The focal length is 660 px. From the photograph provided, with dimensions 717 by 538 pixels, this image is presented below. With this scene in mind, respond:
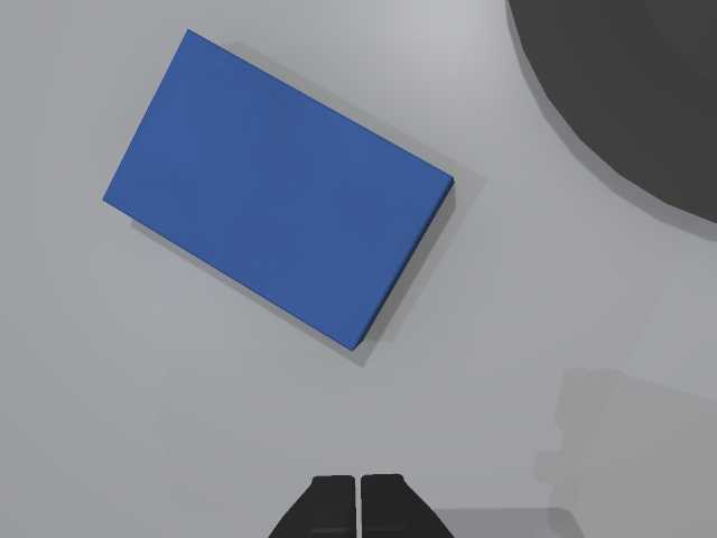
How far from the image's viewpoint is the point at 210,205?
24.6 centimetres

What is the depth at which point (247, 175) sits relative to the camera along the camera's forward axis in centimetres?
24.3

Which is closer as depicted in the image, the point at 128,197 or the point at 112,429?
the point at 128,197

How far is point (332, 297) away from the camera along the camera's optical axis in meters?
0.240

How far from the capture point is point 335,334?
0.240m

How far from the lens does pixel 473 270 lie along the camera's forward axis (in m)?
0.257

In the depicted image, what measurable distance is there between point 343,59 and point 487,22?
5.7 centimetres

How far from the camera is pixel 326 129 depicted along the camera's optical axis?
237 mm

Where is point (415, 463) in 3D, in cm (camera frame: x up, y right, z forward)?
(-7.8, 2.3, 26.4)

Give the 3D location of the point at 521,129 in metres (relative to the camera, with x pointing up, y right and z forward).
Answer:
(0.053, 0.062, 0.251)

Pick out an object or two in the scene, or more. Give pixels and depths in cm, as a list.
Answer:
- box (277, 189): 24.1 cm

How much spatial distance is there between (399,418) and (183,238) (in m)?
0.110

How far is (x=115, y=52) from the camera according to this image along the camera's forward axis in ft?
0.908

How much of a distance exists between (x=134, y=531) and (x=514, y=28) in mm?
259

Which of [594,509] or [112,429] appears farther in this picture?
[112,429]

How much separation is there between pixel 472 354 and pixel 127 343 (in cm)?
14.5

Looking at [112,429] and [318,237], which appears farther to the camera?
[112,429]

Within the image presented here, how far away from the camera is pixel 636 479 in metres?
0.250
